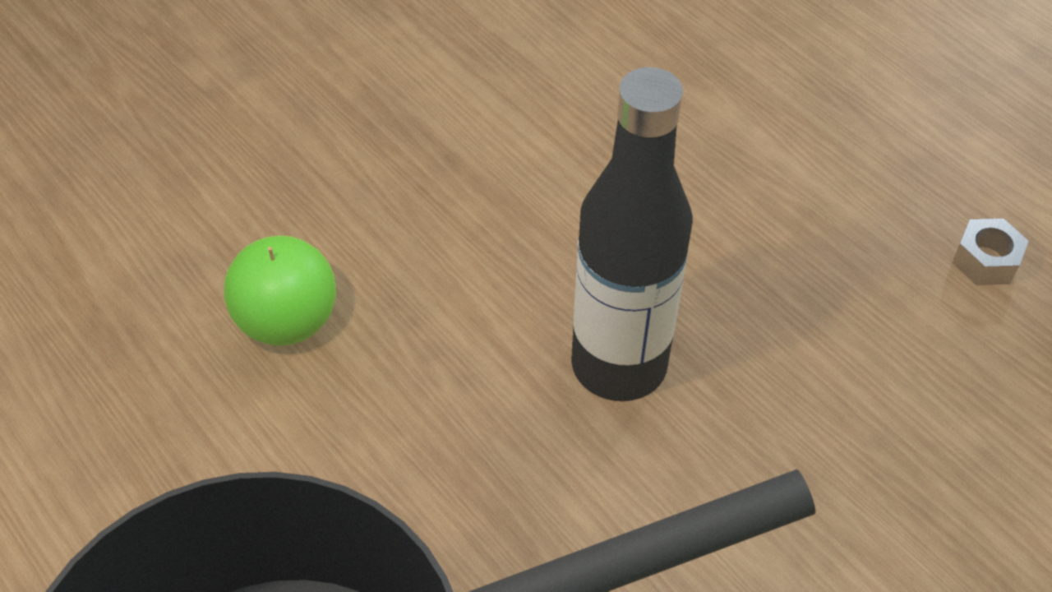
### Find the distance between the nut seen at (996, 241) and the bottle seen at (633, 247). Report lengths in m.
About 0.310 meters

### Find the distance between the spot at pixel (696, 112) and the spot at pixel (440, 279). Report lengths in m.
About 0.233 meters

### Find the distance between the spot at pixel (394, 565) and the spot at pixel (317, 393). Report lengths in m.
About 0.168 meters

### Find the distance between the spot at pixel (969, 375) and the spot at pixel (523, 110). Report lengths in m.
About 0.355 meters

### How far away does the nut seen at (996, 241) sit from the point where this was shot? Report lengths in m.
About 0.842 meters

